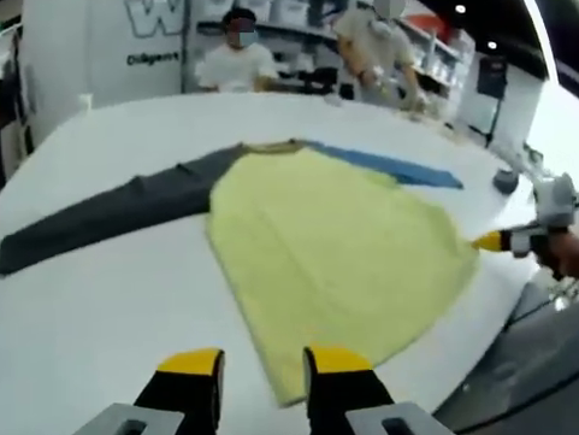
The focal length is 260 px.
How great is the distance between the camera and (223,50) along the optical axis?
142.7cm

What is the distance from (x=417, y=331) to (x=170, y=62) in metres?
2.84

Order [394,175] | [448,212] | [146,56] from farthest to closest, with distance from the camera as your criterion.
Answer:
[146,56] → [394,175] → [448,212]

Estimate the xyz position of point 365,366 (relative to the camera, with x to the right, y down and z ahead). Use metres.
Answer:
(0.031, 0.056, 0.084)

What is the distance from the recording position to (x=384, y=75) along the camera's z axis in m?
1.43

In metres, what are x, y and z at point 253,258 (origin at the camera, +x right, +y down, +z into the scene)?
(-0.037, 0.042, 0.261)

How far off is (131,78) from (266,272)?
2731mm

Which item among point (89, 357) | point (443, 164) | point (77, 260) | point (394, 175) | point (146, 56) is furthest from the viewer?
point (146, 56)

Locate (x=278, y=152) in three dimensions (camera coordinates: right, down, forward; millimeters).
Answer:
(-19, -126, 486)

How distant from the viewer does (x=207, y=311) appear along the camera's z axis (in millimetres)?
203

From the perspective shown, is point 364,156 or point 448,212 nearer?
point 448,212

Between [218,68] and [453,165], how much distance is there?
1492 mm

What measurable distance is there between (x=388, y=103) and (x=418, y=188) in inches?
51.97

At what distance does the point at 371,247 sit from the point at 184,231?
8.92 inches

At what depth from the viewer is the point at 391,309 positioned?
0.775 feet

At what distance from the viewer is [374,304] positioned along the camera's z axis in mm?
238

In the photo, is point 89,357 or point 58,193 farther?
point 58,193

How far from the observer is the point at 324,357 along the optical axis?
9.2 centimetres

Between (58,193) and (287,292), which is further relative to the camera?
(58,193)

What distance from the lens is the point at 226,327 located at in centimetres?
19.4

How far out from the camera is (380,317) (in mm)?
226

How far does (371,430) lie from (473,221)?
54.1cm

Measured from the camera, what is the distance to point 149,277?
0.22 meters
